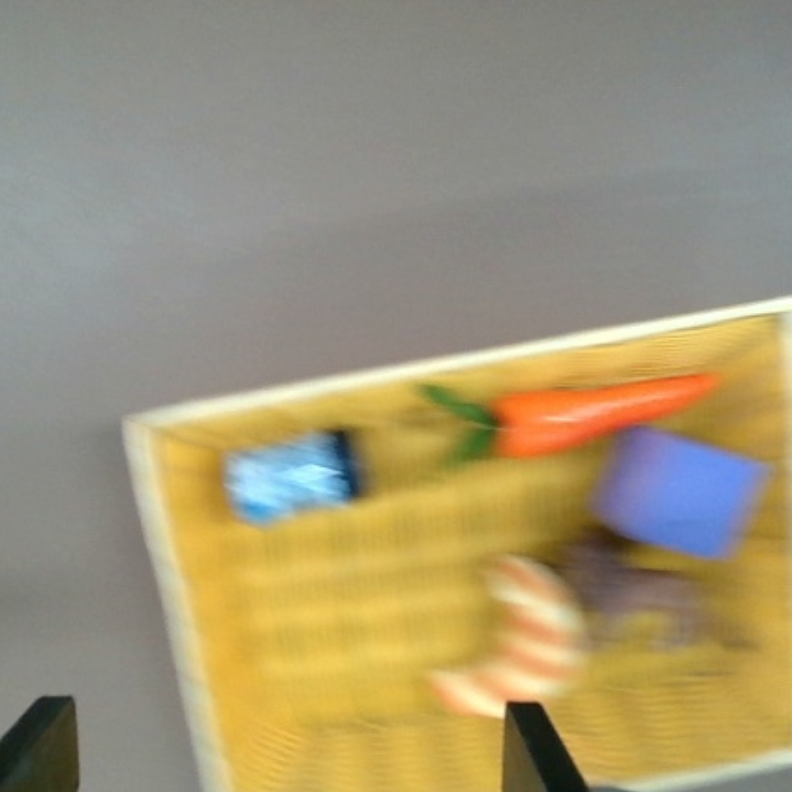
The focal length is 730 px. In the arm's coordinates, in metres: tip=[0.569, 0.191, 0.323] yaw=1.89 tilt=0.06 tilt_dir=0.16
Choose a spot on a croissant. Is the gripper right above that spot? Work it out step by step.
Croissant: at (530, 637)
Spot straight below the gripper: (327, 471)
Error right in the image ~ 0.129 m
Error up in the image ~ -0.116 m
Image right, in the arm's axes = (cos(yaw), sin(yaw)) = (cos(1.89), sin(1.89)) = (-0.314, 0.949)
Image up, in the arm's axes = (-sin(yaw), cos(yaw)) = (-0.949, -0.314)
Move = error right * image right + error up * image up = 0.129 * (-0.314, 0.949) + (-0.116) * (-0.949, -0.314) = (0.070, 0.159) m
Goal = tip + move = (0.569, 0.191) + (0.070, 0.159) = (0.639, 0.350) m
Length of the move = sqrt(0.070**2 + 0.159**2) = 0.174 m
Lined up (within 0.02 m)? 0.174 >= 0.02, so no
